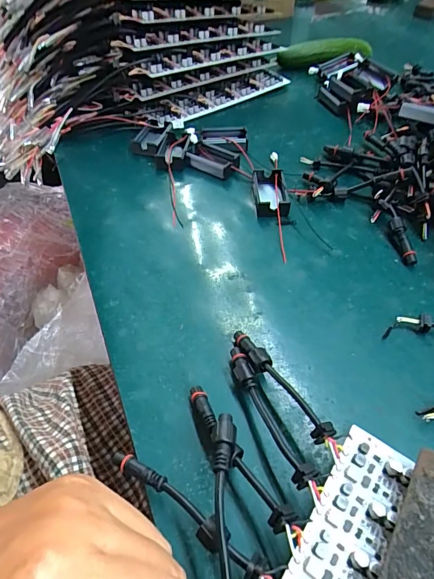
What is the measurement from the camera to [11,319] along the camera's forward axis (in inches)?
26.83

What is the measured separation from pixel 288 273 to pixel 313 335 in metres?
0.061

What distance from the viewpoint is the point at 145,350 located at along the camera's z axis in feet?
0.904

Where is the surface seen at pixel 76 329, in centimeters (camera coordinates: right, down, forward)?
(-16.1, 4.6, 44.8)

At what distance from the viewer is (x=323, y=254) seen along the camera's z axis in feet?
1.098

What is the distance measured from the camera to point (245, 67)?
0.528 m

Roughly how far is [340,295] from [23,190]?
1.614 feet

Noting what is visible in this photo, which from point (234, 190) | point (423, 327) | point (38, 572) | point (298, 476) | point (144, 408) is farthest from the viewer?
point (234, 190)

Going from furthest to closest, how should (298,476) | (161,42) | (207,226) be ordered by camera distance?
(161,42)
(207,226)
(298,476)

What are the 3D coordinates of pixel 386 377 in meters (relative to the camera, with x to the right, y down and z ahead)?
(0.114, 0.059, 0.263)

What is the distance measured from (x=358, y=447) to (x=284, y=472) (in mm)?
44

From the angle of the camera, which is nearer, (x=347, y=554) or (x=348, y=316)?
(x=347, y=554)

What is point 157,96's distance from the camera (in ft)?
1.601

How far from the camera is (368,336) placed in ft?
0.928

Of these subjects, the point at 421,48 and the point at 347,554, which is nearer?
the point at 347,554

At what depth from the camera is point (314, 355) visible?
0.273 m

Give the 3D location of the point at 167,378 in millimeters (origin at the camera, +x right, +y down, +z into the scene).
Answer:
(-33, 60, 262)

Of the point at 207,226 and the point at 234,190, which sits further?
the point at 234,190

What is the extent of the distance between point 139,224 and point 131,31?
0.806ft

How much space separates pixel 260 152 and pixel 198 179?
3.66 inches

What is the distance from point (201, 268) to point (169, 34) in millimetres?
314

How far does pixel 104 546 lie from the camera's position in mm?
140

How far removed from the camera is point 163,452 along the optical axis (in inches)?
9.07
